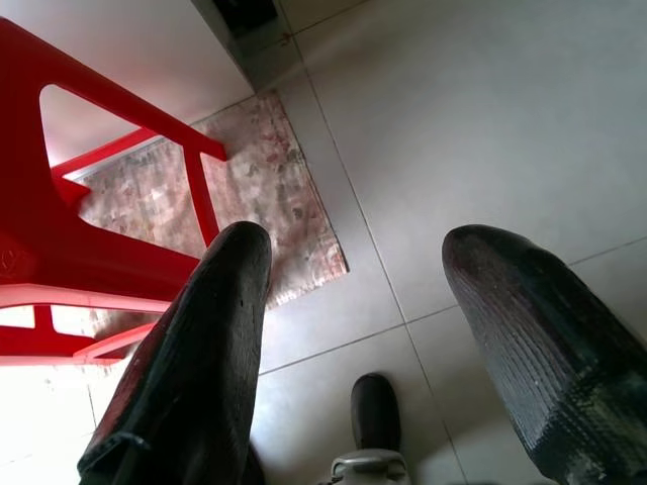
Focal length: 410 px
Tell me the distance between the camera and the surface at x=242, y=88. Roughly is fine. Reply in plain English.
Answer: Looks like 29 inches.
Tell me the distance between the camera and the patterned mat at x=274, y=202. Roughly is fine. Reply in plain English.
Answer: Looks like 28 inches.
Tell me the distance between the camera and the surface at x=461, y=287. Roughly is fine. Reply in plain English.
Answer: Looks like 4 inches.
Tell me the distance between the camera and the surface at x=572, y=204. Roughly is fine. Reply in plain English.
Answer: Looks like 25 inches.
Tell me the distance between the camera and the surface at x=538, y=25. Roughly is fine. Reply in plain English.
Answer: Looks like 31 inches.
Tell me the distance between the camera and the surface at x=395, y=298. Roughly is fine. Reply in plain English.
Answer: Looks like 26 inches.
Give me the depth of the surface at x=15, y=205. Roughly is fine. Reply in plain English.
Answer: 13 inches.
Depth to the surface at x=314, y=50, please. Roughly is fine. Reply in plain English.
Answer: I'd say 31 inches.
